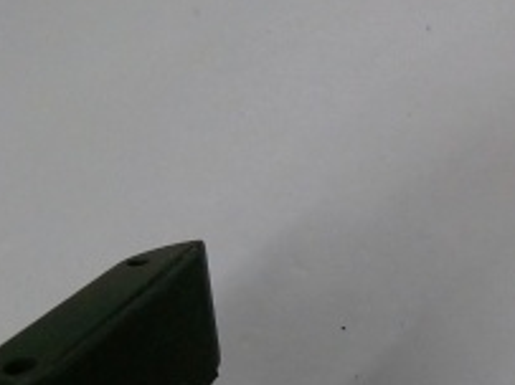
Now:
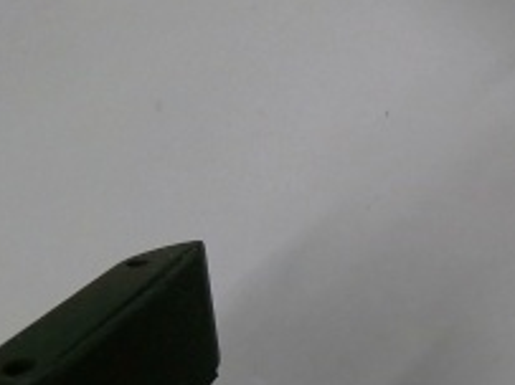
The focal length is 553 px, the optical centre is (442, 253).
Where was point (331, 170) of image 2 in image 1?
[381, 71]
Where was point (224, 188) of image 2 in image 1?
[273, 84]
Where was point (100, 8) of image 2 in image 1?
out of view
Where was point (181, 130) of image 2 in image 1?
[228, 28]
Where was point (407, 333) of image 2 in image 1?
[458, 224]
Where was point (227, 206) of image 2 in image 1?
[276, 101]
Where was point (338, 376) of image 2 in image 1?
[389, 262]
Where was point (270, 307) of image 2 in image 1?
[320, 197]
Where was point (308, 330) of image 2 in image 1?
[358, 219]
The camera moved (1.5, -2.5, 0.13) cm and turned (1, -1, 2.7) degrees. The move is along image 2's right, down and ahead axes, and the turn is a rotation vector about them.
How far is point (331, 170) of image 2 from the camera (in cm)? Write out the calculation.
Same point in image 1: (381, 71)
Lens distortion: small
Corrected for the turn = (381, 71) rotated by (-1, 1, -2.7) degrees = (383, 85)
Disparity in y = 85 − 170 = -85 px
Pixels from centre = 85 − 253 = -168 px
Depth = (focal length × move down − pixels from centre × move ahead) / disparity = (553 × (-2.5) − (-168) × 0.13) / (-85) = (-1382.5 − (-21.84)) / (-85) = -1360.66 / (-85) = 16.0 cm
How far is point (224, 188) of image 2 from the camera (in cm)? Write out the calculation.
Same point in image 1: (273, 84)
Lens distortion: small
Corrected for the turn = (273, 84) rotated by (-1, 1, -2.7) degrees = (277, 103)
Disparity in y = 103 − 188 = -85 px
Pixels from centre = 103 − 253 = -150 px
Depth = (focal length × move down − pixels from centre × move ahead) / disparity = (553 × (-2.5) − (-150) × 0.13) / (-85) = (-1382.5 − (-19.5)) / (-85) = -1363 / (-85) = 16.0 cm
